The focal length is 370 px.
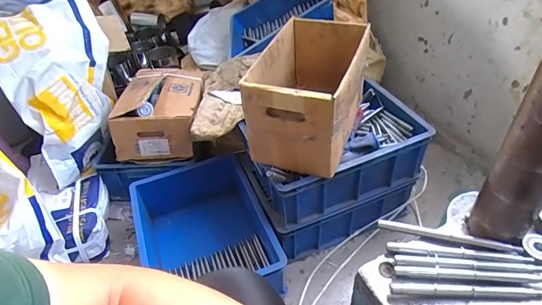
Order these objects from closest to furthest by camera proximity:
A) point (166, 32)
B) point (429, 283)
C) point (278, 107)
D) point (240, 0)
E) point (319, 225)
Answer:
point (429, 283), point (278, 107), point (319, 225), point (240, 0), point (166, 32)

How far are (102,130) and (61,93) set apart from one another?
0.158 metres

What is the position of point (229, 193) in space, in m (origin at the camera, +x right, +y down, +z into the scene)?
(-0.119, 0.116, 1.069)

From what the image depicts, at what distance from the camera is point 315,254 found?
961 millimetres

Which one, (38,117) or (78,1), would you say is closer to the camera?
(38,117)

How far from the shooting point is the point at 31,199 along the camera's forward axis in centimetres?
82.0

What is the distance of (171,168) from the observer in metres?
1.035

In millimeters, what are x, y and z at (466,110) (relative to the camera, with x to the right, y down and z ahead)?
(612, -130, 1170)

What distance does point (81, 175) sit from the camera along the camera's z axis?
1.056 m

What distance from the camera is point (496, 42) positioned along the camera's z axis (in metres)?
1.018

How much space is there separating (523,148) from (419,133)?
1.614 feet

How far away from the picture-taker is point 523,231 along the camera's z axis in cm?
45.1

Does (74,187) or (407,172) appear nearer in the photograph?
(407,172)

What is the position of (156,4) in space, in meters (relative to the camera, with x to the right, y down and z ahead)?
(-0.502, -0.647, 1.636)

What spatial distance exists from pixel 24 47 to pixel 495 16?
123.4 cm

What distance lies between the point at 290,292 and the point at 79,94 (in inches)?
30.01

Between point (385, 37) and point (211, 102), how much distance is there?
0.751 metres

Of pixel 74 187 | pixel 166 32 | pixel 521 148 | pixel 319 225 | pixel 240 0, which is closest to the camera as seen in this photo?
pixel 521 148

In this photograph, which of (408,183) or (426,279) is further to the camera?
(408,183)

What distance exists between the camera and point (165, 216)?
1.073 meters

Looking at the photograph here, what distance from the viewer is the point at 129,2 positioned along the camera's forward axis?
1.688m

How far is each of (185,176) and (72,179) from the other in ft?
1.053

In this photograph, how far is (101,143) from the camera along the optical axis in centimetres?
111.4
